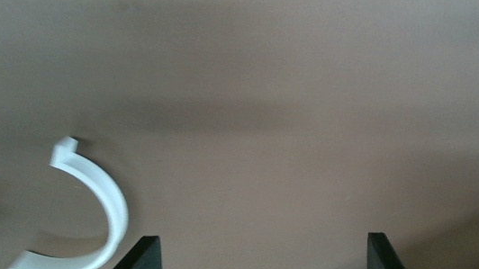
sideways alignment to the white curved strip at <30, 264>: 29 cm left.
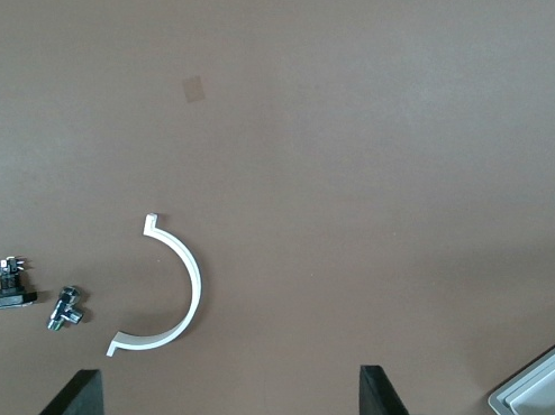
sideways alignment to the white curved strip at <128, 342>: 16 cm left.
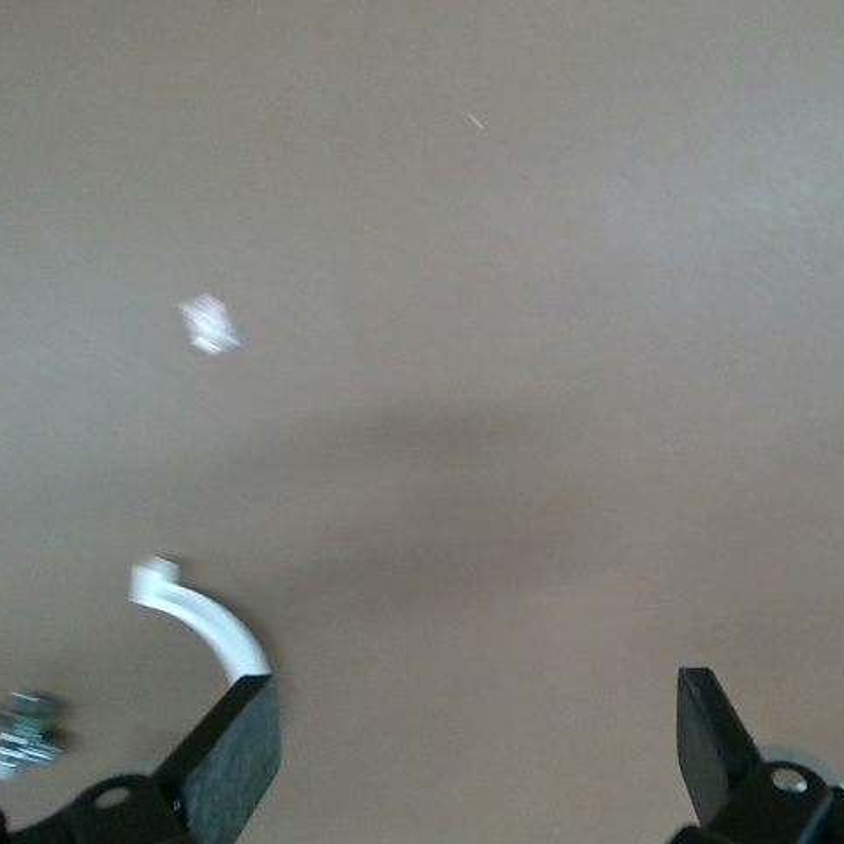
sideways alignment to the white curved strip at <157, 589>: 24 cm left.
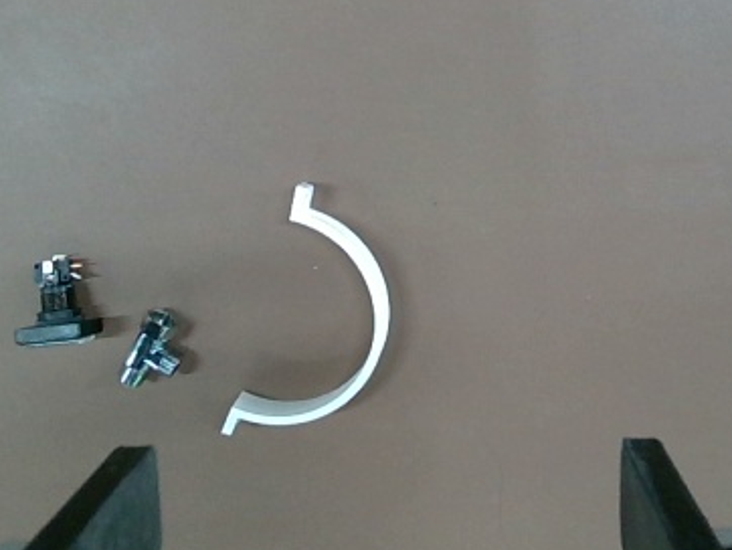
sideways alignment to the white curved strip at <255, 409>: 13 cm left.
